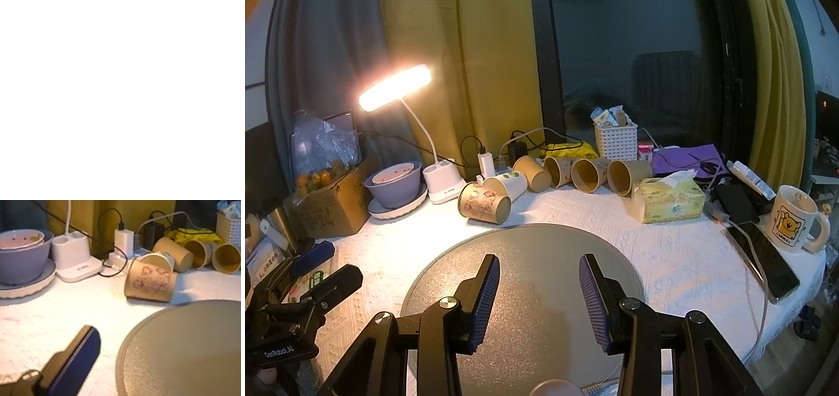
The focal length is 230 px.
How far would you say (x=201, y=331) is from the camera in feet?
1.058

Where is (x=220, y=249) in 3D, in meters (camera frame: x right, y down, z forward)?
(0.236, -0.114, 0.495)

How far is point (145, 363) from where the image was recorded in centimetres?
27.8

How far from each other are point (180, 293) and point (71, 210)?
301 millimetres

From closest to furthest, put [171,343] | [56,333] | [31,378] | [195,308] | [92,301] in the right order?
[31,378] → [171,343] → [56,333] → [195,308] → [92,301]

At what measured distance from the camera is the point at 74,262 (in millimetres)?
504

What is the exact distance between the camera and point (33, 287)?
16.03 inches

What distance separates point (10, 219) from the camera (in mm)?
480

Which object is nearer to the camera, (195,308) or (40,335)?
(40,335)

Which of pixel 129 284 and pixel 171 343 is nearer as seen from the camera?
pixel 171 343

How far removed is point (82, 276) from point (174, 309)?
0.689 feet

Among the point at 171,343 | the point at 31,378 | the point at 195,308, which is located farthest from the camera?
the point at 195,308

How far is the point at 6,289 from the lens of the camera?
15.10 inches

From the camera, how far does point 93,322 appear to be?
0.358m

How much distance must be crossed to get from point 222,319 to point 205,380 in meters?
0.137

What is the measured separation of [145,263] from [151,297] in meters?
0.060

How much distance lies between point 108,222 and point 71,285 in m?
0.182

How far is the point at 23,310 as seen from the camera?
0.376 metres

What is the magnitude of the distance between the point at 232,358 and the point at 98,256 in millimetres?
397

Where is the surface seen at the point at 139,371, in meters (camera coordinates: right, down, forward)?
(0.019, 0.089, 0.266)

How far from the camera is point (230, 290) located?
0.428 meters

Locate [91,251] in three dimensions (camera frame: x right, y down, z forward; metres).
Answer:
(-0.074, -0.110, 0.547)

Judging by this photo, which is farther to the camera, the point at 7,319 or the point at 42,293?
the point at 42,293
